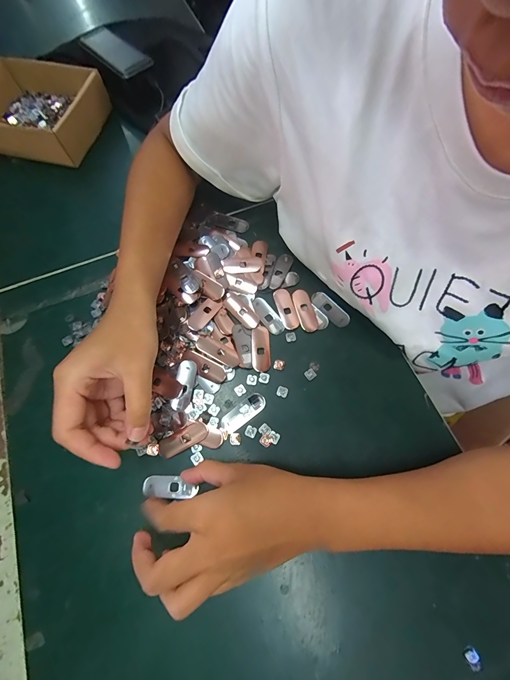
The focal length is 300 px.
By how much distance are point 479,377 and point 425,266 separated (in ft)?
0.560

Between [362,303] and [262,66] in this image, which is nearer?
[262,66]

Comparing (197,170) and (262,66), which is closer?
(262,66)

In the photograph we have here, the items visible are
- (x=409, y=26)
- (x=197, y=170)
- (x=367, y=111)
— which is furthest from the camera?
(x=197, y=170)

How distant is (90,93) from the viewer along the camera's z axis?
41.0cm

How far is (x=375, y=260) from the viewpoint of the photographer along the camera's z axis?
0.257 meters

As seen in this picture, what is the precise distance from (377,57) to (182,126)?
19.8cm

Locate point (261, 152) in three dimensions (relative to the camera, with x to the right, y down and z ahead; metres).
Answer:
(0.006, -0.180, 0.290)

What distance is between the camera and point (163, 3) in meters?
0.785

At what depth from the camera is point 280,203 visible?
0.318 metres

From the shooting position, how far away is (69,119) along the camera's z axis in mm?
389

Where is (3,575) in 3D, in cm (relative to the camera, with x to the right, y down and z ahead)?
(-21.5, 20.2, 25.8)

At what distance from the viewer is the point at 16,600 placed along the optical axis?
0.828 ft

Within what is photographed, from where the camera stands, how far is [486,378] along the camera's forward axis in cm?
32.6

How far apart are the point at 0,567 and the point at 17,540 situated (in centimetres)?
2.4

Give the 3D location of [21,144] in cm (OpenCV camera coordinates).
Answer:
(-30.1, -25.2, 39.0)

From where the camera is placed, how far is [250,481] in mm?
231

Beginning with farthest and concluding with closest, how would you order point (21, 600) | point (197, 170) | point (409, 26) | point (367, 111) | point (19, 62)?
point (19, 62), point (197, 170), point (21, 600), point (367, 111), point (409, 26)

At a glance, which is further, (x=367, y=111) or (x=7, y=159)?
(x=7, y=159)

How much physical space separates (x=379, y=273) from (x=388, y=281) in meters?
0.011

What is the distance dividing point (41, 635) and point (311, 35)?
0.467m

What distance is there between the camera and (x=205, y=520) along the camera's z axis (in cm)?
21.1

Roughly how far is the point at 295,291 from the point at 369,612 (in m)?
0.300
